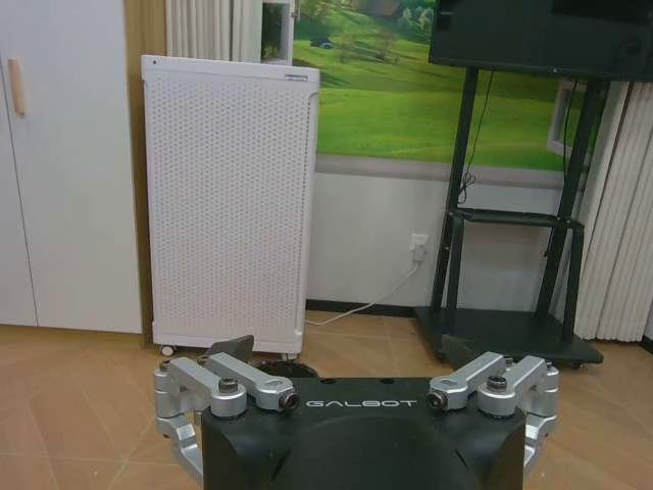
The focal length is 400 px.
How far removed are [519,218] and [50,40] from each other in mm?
1800

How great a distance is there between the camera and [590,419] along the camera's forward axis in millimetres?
1371

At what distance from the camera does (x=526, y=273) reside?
1.97 metres

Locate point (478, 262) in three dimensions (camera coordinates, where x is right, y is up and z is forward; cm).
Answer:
(73.1, -6.0, 195.9)

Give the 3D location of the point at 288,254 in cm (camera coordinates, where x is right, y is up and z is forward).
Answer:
(-14.1, -1.4, 141.5)

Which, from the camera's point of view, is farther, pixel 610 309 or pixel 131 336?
pixel 610 309

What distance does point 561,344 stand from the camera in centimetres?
168.5

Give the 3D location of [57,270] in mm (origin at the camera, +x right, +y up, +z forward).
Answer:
(-995, -71, 1463)

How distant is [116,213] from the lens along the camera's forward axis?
4.598ft

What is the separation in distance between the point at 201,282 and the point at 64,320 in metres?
0.58

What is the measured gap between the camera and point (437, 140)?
180.2cm

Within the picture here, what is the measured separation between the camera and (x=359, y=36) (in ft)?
5.54

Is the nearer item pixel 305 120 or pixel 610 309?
pixel 305 120

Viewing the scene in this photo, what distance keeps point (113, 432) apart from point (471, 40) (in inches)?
68.98

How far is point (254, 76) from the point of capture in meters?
1.25

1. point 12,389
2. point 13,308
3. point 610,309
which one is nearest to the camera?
point 12,389

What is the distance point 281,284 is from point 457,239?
2.447 feet

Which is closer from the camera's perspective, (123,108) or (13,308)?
(123,108)

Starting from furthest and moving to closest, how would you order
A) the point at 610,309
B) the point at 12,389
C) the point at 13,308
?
the point at 610,309
the point at 13,308
the point at 12,389

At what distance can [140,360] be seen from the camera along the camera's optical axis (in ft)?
4.91

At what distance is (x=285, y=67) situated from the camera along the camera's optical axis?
4.056ft

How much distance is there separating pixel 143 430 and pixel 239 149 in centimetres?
90.5

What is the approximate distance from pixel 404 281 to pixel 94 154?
1.42m
